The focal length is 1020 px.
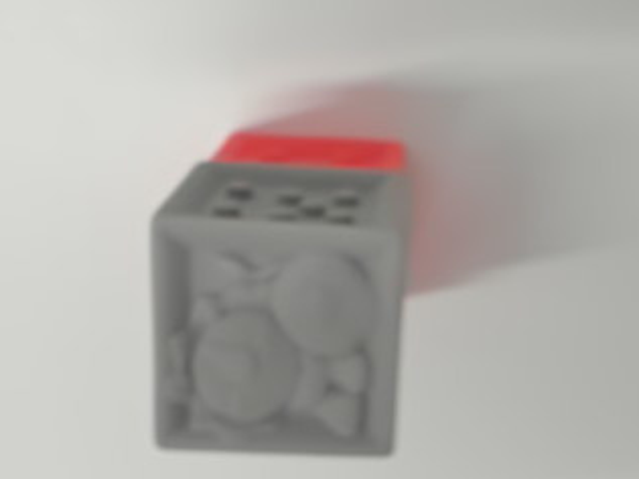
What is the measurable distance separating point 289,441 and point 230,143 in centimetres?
11.0

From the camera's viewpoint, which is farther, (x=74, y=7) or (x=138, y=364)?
(x=138, y=364)

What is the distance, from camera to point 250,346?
0.224 metres

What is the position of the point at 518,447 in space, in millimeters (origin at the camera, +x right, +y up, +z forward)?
(68, -71, 345)

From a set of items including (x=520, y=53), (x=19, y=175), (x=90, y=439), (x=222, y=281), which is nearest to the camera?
(x=222, y=281)

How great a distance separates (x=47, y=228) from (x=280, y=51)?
0.309 feet

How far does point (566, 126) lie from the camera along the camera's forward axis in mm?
311

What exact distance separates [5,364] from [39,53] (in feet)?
0.342

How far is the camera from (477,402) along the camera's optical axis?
0.342 m

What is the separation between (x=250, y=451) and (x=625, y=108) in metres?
0.160

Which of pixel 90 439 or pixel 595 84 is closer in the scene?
pixel 595 84

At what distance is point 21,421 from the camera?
1.170 feet

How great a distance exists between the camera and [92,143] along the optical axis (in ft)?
1.069

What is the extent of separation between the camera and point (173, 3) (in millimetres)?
311

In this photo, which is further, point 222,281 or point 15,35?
point 15,35

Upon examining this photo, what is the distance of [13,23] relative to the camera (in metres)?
0.317

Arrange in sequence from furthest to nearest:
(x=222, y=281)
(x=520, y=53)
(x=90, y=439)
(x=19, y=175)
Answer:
(x=90, y=439) → (x=19, y=175) → (x=520, y=53) → (x=222, y=281)

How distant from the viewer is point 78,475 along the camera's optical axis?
14.23 inches

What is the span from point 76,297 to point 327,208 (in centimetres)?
13.0

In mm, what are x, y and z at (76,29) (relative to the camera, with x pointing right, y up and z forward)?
(-72, 63, 316)

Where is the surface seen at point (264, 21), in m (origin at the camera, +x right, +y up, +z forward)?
(-0.016, 0.065, 0.310)

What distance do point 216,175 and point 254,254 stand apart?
1.75 inches

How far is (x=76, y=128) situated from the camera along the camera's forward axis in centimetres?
32.5
